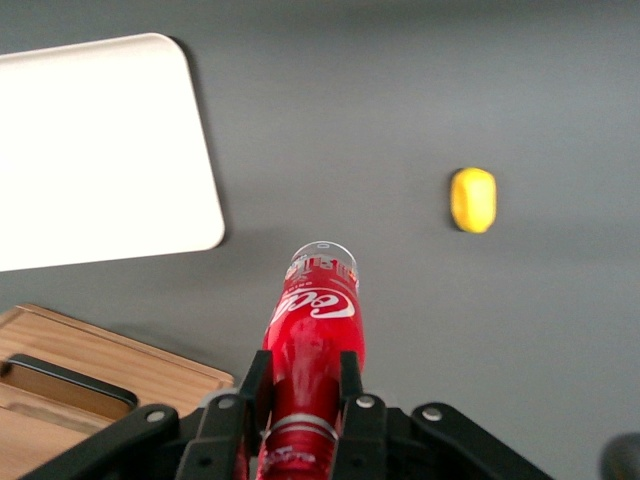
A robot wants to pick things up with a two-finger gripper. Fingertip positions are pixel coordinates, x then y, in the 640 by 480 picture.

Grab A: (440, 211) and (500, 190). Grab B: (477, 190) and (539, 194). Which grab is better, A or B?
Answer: A

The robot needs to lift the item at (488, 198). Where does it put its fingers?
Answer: [[439, 198], [501, 201]]

